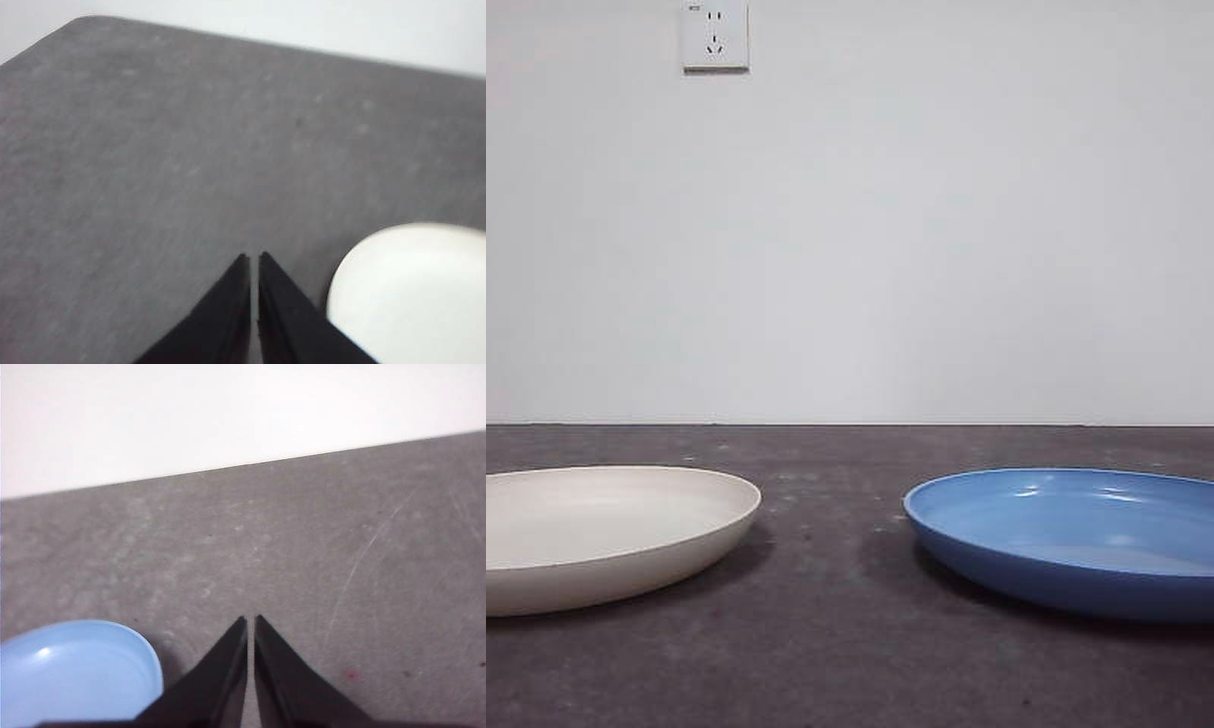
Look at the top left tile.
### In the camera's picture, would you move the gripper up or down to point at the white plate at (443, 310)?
It's down.

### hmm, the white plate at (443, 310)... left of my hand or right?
I'd say right.

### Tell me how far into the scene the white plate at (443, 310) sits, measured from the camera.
Estimated at 28.7 cm.

